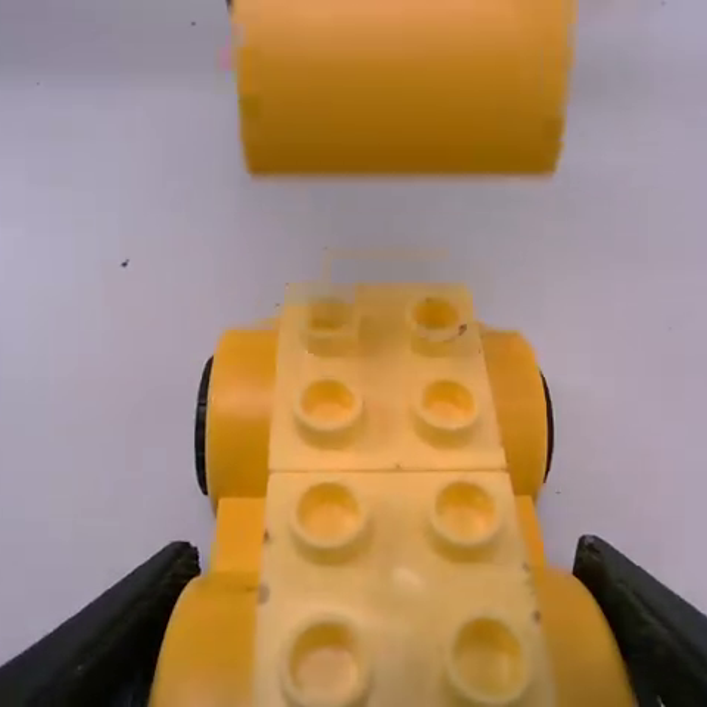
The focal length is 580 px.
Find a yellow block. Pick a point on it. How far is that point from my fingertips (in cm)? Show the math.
Where the fingertips would meet: pixel (384, 571), depth ≈ 9.5 cm
Yellow block: pixel (396, 595), depth ≈ 6.4 cm
Forward = object depth - fingertip depth = 6.4 - 9.5 = -3.1 cm
Right of the fingertips ≈ 0.1 cm
Down from the fingertips ≈ -0.8 cm
Total distance = sqrt(forward^2 + right^2 + down^2) = sqrt((-3.1)^2 + 0.1^2 + (-0.8)^2) = 3.2 cm
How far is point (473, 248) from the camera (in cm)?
17.0
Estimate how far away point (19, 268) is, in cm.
15.2
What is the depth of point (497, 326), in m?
0.150
